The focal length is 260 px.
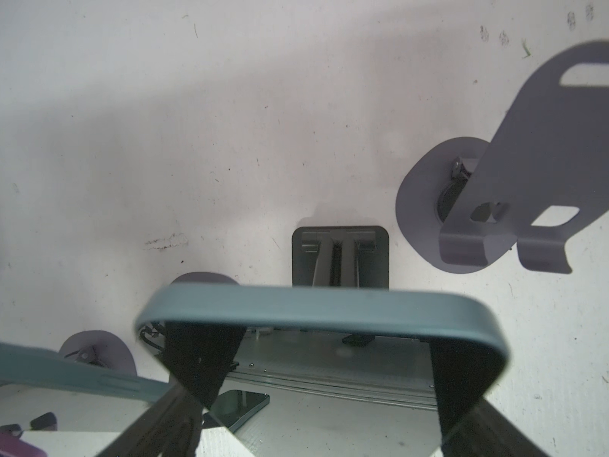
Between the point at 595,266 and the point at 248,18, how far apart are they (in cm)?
29.4

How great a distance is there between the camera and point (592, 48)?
0.208 feet

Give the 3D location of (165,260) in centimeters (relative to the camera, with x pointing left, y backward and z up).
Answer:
(11.5, -21.5, -2.6)

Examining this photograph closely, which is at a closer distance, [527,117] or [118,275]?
[527,117]

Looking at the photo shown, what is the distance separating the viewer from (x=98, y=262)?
0.23m

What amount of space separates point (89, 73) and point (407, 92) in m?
0.27

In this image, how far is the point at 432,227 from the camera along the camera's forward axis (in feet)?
0.58

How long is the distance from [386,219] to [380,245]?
0.02 meters

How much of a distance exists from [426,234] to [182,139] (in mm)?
201

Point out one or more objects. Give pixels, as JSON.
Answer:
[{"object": "stand", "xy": [340, 257]}]

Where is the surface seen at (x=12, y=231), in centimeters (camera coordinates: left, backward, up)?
(27.0, -24.2, -0.3)

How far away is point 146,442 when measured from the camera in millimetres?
60

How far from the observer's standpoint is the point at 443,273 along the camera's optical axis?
17.8 cm

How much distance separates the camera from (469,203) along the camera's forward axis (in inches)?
4.22

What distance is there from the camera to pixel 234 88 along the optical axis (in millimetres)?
206

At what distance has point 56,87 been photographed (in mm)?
236

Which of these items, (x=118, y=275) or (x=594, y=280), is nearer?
(x=594, y=280)

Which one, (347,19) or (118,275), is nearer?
(347,19)
